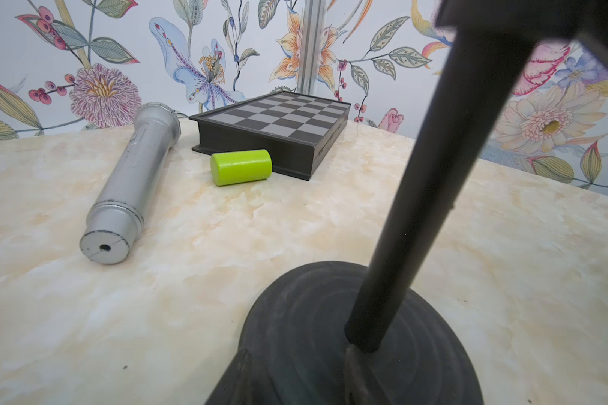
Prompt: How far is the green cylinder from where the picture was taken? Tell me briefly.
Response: Approximately 243 mm.

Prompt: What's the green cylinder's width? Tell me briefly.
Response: That'd be about 29 mm.

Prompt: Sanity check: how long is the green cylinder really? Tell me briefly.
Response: Somewhere around 60 mm.

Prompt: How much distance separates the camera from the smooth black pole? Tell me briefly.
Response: 49 mm or so.

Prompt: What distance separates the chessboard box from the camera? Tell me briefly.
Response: About 285 mm from the camera.

